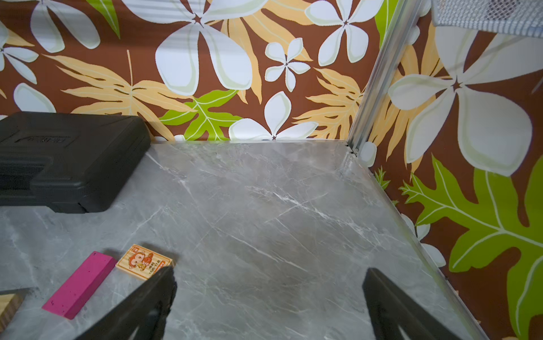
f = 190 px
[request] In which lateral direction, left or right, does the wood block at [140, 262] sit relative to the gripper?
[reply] left
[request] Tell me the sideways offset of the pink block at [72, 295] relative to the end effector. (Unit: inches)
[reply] left by 8 inches
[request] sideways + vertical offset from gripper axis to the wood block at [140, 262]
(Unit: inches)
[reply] left by 6 inches, then down by 4 inches
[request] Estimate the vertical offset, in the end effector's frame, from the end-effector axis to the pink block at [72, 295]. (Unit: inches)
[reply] down by 5 inches
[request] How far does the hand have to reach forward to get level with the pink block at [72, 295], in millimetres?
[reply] 63 millimetres
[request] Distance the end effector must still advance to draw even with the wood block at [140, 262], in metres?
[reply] 0.10 metres
